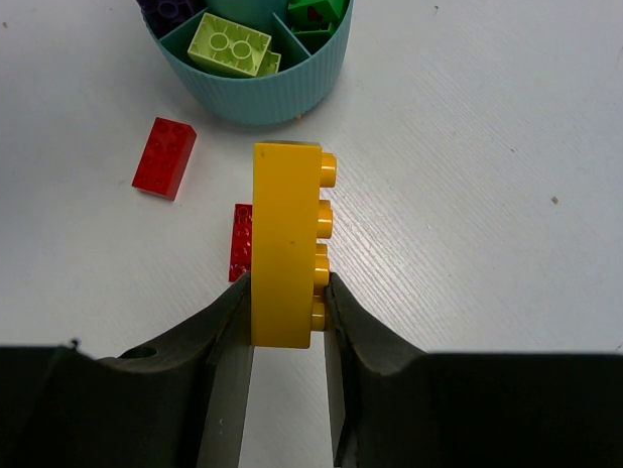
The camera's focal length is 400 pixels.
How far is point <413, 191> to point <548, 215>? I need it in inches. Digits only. 4.6
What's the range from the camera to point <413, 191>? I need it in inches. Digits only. 13.4
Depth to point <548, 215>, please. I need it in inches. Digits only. 13.3
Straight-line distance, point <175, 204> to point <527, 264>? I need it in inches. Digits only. 11.9
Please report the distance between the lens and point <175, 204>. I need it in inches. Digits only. 13.4
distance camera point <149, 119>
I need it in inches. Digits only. 14.0
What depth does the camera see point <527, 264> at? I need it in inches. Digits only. 13.0
